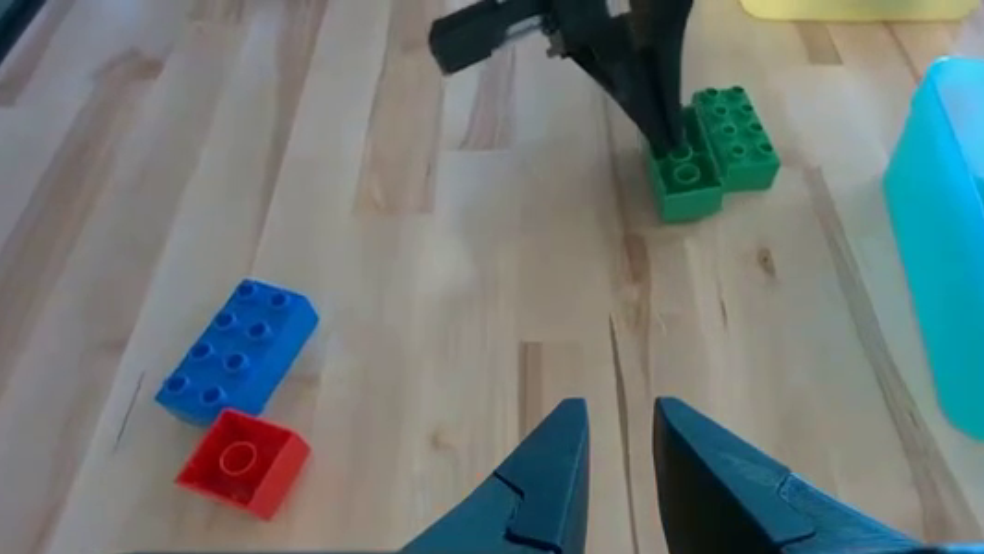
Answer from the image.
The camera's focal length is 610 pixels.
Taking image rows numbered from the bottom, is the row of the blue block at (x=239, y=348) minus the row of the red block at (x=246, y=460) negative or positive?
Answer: positive
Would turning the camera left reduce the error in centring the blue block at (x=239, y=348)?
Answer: yes
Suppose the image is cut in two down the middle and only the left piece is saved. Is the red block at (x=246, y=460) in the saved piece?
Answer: yes
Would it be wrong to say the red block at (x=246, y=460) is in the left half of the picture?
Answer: no
